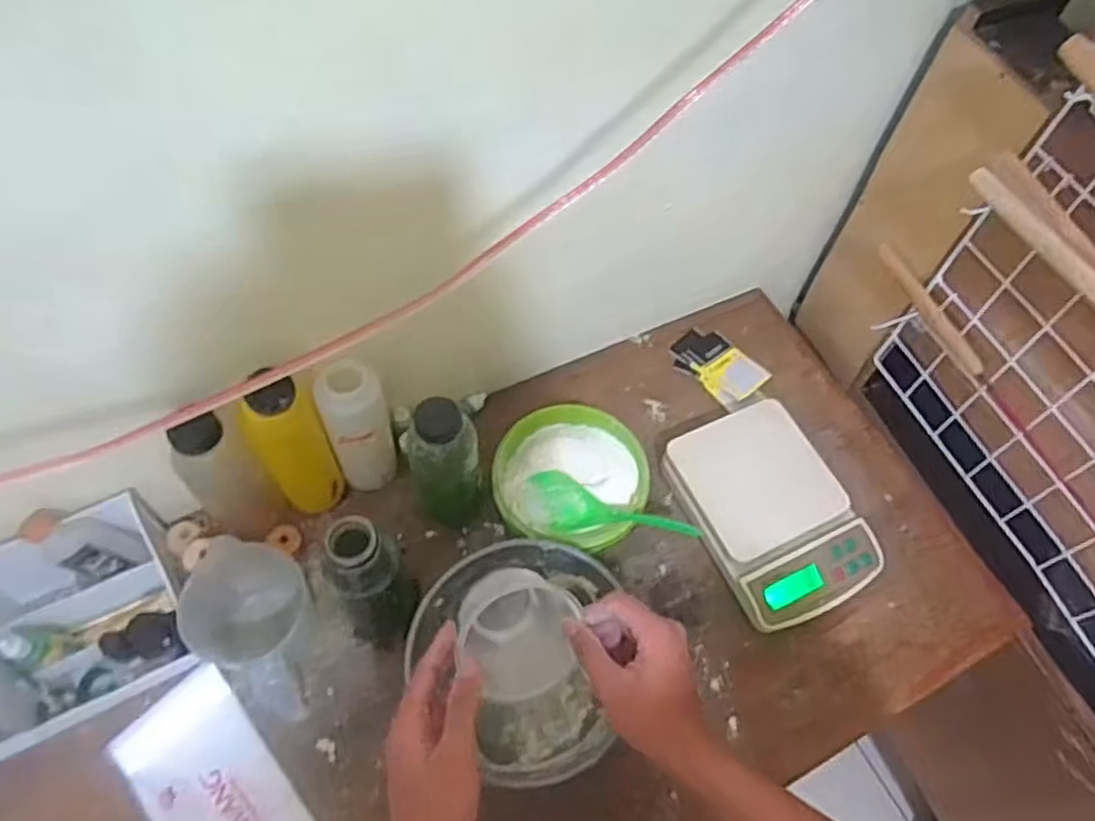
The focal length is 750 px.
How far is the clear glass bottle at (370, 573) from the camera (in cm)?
65.8
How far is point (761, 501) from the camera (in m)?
0.766
